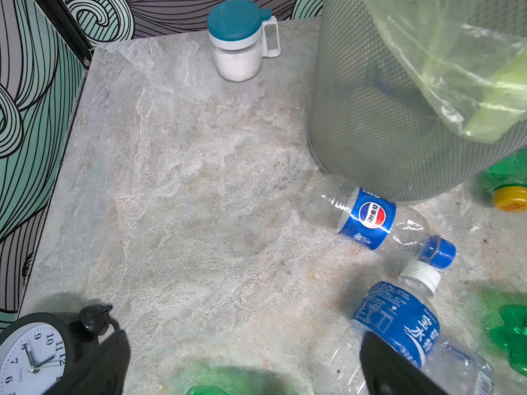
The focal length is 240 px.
If I crop a thin strip at a time from the left side, which of the blue-labelled bottle at (389,227) or the black alarm clock stays in the picture longer?
=> the blue-labelled bottle
An arrow drawn on the photo from the blue-labelled bottle at (389,227) to the teal lid points which way horizontally, left or right?
=> left
Going from the top of the image toward the bottom, which do you get to later: the teal lid or the black alarm clock?
=> the black alarm clock
In standard image coordinates, where y grows downward, which of the black alarm clock or the teal lid has the smaller y value?
=> the teal lid
From the wrist camera's view, if the gripper slides right, is it moving away from or toward the black alarm clock?
=> away from
